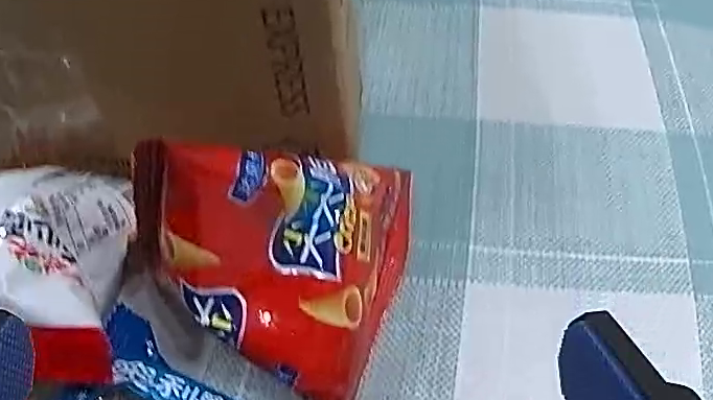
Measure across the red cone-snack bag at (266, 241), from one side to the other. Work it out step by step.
True span ≈ 6.1 cm
Edge pixels: (249, 358), (279, 153)
Span in pixels = √((279 − 249)² + (358 − 153)²) = 207 px
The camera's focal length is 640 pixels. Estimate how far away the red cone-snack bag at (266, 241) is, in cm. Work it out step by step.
Distance from the camera = focal length × true span ÷ span in pixels = 640 × 6.1 ÷ 207 = 18.9 cm
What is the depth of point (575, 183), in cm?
24.4
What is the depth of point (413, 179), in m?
0.259
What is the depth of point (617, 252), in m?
0.218
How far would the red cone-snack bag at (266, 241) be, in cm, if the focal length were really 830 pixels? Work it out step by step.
Distance from the camera = focal length × true span ÷ span in pixels = 830 × 6.1 ÷ 207 = 24.5 cm
